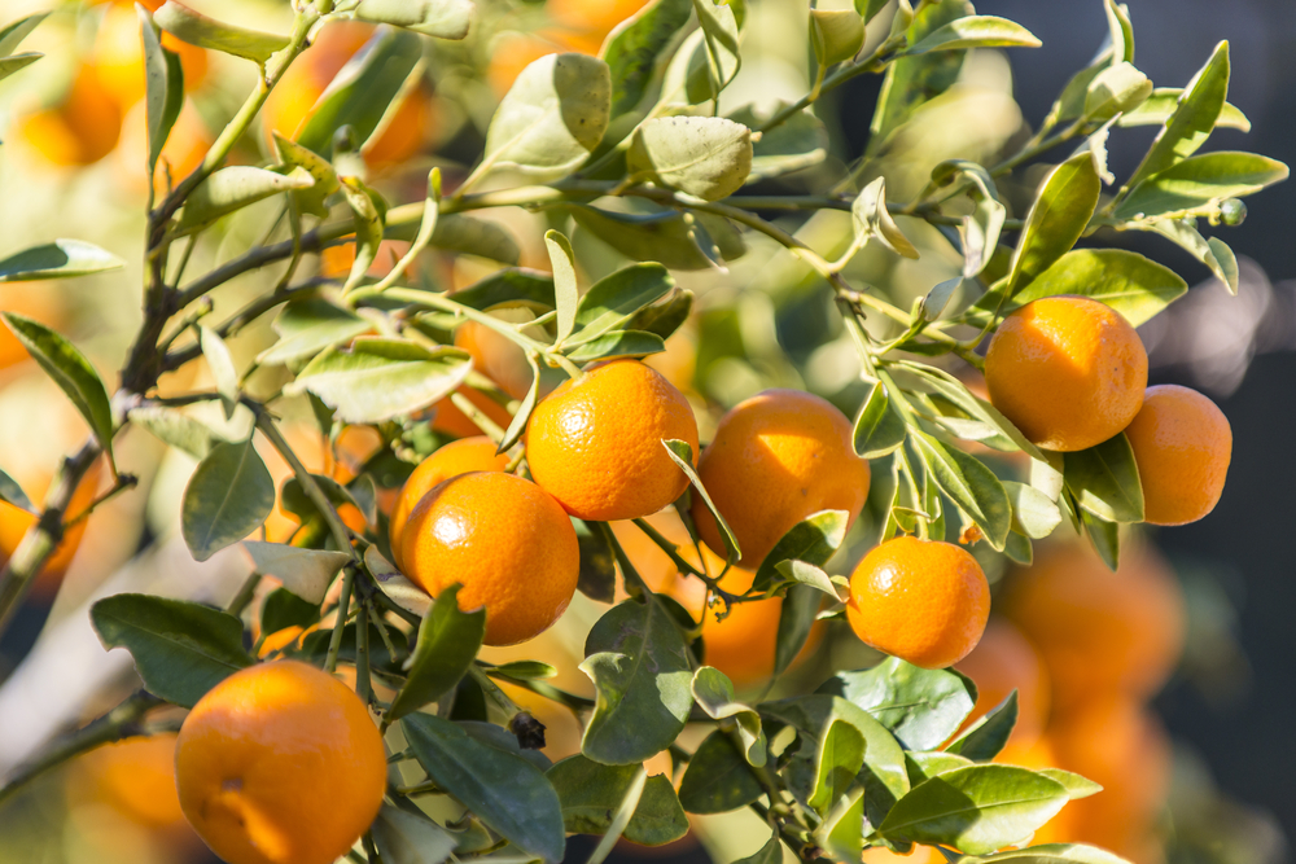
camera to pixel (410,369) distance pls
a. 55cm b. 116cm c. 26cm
c

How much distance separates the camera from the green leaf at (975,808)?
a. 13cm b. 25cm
b

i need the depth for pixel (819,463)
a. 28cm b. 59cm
a

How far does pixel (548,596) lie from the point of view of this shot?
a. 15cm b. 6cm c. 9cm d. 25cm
d

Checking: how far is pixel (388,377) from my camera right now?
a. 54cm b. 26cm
b

